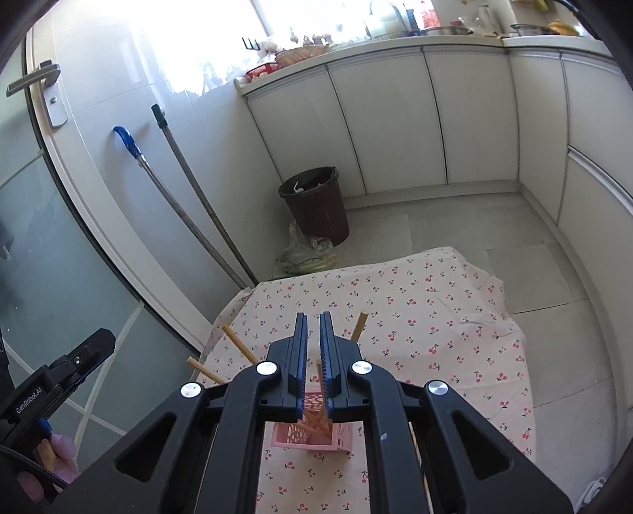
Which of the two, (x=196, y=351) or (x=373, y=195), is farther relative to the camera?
(x=373, y=195)

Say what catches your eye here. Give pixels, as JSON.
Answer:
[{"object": "glass door", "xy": [52, 245]}]

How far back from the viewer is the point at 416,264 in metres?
0.470

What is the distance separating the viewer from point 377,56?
0.673 metres

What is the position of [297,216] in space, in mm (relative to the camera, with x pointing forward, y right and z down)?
(1005, -62, -188)

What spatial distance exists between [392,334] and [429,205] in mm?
901

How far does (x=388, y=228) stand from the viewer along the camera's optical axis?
1033 mm

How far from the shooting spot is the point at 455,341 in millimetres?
319

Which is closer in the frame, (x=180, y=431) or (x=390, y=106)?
(x=180, y=431)

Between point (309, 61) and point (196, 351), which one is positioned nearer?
point (196, 351)

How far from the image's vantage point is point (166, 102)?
537 millimetres

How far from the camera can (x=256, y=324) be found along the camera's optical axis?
0.511m

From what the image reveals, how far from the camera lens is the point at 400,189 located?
1074mm

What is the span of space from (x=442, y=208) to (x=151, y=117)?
3.928ft

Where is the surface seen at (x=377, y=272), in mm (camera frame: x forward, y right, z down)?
(493, 135, 23)

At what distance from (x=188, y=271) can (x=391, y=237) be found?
0.781 m

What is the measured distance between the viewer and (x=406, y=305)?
16.22 inches

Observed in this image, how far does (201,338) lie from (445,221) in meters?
1.004
